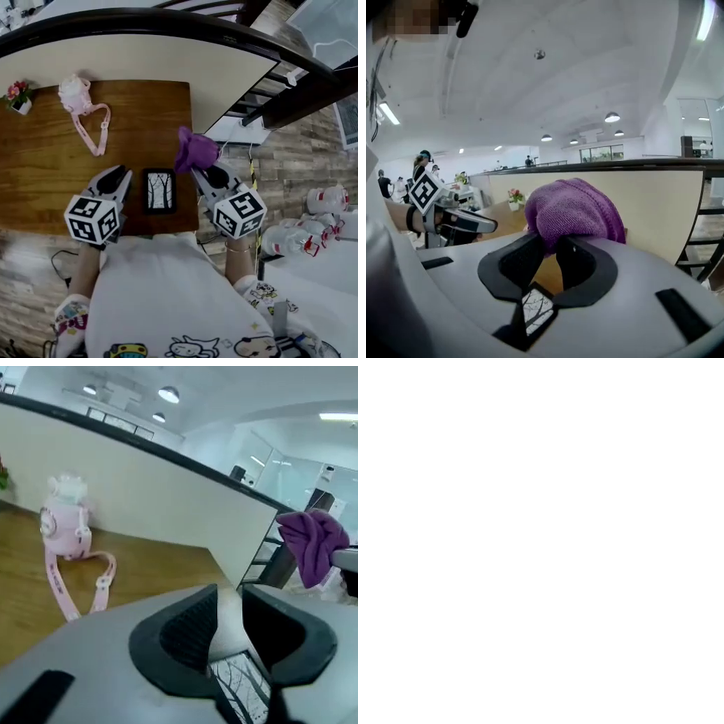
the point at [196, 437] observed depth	4.0 m
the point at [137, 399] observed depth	3.9 m
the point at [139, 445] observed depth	0.4 m
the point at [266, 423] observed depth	2.4 m
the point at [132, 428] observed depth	4.5 m
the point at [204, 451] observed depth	3.5 m
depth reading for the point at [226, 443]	2.7 m
